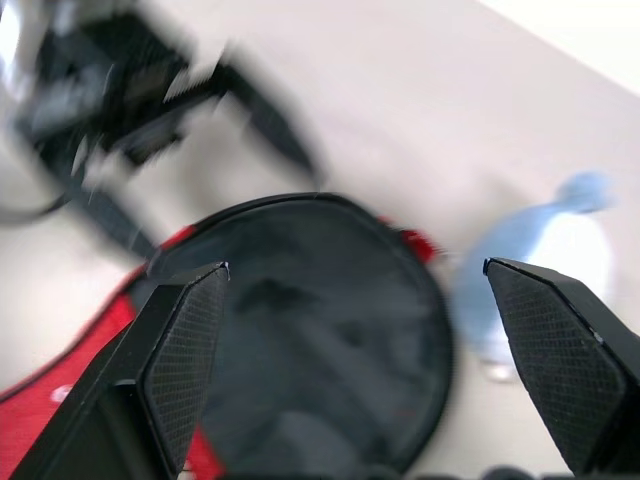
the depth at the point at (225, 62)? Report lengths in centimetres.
Approximately 19.9 centimetres

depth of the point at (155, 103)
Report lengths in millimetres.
Approximately 167 millimetres

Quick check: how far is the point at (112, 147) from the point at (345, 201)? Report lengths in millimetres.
Approximately 148 millimetres

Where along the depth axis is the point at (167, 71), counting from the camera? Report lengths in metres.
Approximately 0.156 metres

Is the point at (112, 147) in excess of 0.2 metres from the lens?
No

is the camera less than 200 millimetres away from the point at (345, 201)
No

